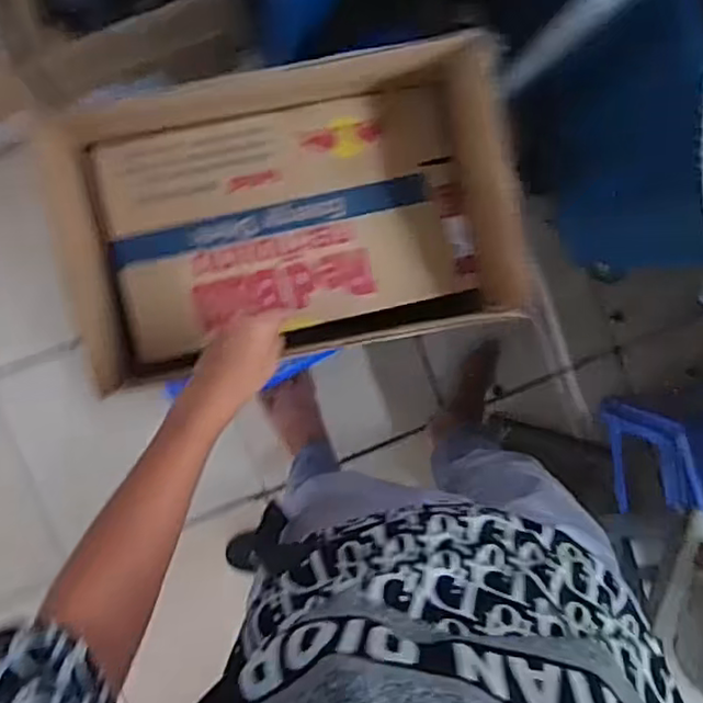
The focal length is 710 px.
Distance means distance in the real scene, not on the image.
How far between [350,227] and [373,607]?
57.1cm

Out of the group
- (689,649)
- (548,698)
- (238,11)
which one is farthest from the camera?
(238,11)

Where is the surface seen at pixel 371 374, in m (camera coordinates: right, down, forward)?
(0.040, 0.046, 1.428)

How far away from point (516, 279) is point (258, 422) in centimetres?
68.3

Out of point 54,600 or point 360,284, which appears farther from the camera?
point 360,284

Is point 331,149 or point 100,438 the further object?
point 100,438

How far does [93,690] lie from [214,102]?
0.636 meters

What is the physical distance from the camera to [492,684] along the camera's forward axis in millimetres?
304

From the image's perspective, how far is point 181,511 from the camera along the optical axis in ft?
1.854

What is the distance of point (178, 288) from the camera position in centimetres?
84.5

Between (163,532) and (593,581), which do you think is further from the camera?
(163,532)

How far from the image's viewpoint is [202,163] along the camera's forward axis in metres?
0.822

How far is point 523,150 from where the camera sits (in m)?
1.337

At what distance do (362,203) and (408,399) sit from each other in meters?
0.655

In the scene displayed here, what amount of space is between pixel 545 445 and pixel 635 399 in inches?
8.96

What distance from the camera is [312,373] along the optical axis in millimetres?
1397

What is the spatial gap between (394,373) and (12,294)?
86.3 centimetres

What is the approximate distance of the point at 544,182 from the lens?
1.421m

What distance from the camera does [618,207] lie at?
1.427m

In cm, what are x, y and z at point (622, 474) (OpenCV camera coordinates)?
(54.9, 24.9, 142.9)

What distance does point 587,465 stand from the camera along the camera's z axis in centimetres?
143.2

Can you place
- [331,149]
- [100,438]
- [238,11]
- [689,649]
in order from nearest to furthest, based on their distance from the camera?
[689,649]
[331,149]
[238,11]
[100,438]

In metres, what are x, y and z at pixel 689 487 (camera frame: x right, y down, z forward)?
(0.593, 0.238, 1.235)
